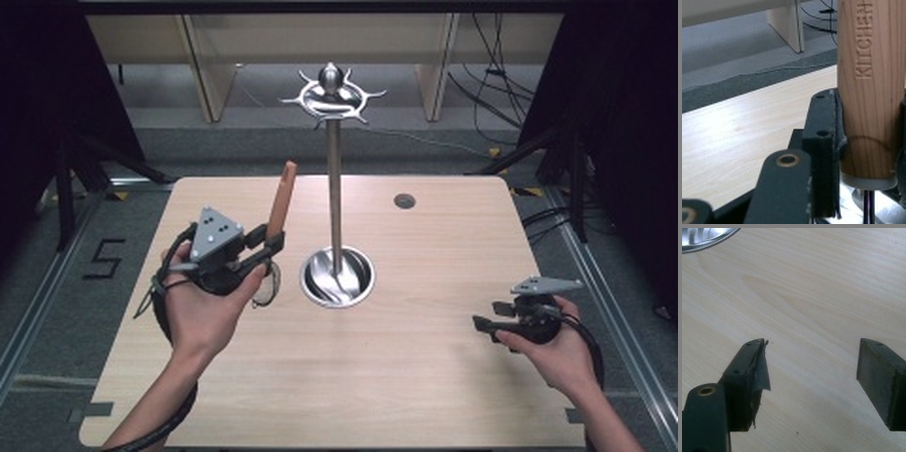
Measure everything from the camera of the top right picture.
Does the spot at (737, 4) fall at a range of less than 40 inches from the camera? No.
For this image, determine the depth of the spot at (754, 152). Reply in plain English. Around 17.7 inches.
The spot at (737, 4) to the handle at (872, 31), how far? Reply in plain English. I get 68.4 inches.
